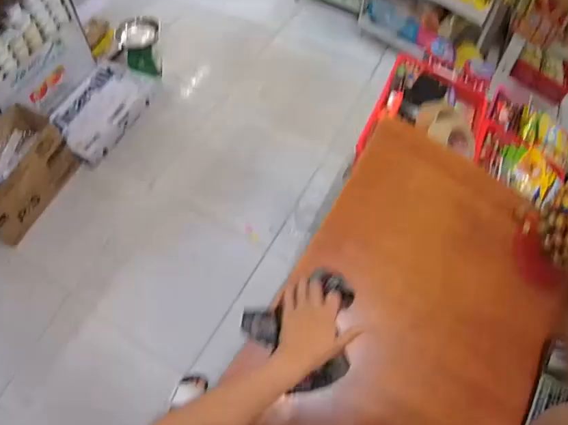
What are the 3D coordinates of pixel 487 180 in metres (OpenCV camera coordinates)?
(0.374, -0.061, 0.702)

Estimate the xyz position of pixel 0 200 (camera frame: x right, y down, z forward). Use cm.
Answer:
(-91.9, -4.9, 114.9)

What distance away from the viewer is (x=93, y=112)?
1.483 meters

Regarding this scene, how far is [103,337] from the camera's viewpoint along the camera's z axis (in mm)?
1252

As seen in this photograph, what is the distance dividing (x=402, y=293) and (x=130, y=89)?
139.5 centimetres

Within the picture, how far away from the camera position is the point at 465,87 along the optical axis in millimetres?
967

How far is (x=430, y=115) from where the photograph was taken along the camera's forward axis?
0.830 meters

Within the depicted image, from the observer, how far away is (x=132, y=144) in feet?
5.171

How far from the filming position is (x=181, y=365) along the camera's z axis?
125.0 centimetres

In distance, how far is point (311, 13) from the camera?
6.570 ft

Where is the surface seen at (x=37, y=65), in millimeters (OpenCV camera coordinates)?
(-909, -579, 1326)

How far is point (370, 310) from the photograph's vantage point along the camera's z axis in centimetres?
57.8

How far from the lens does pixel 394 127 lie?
789 millimetres
